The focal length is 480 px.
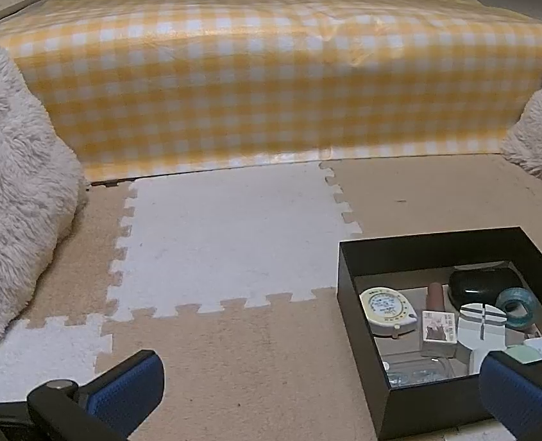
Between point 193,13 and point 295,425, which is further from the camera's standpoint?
point 193,13

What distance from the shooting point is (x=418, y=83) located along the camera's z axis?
2.160ft

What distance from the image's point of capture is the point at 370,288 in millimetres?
473

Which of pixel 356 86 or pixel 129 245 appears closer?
pixel 129 245

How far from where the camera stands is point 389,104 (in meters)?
0.685

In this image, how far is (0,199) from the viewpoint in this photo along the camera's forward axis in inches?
17.57

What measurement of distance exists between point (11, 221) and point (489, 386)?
478 millimetres

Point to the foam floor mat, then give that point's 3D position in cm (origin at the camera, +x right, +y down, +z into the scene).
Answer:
[220, 379], at (-4.5, 13.7, 40.0)

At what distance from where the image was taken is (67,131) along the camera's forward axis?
0.650 metres

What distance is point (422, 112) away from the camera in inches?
27.59

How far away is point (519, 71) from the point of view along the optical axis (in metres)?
0.662

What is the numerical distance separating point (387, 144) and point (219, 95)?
0.916 feet

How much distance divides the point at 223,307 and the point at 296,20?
39.2cm

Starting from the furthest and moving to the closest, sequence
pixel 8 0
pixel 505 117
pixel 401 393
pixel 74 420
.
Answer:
pixel 8 0 > pixel 505 117 > pixel 401 393 > pixel 74 420

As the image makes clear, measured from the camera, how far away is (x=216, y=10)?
2.019 feet

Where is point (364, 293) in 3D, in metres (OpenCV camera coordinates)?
(0.089, 0.070, 0.450)

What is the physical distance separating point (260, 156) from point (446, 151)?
30.4 cm

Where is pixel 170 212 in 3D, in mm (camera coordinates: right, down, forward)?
(-134, -11, 629)
